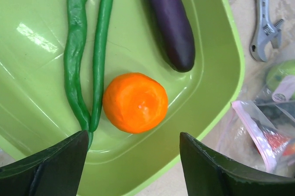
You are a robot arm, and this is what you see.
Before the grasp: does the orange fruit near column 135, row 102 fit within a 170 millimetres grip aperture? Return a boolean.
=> true
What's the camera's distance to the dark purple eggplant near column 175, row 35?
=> 240 millimetres
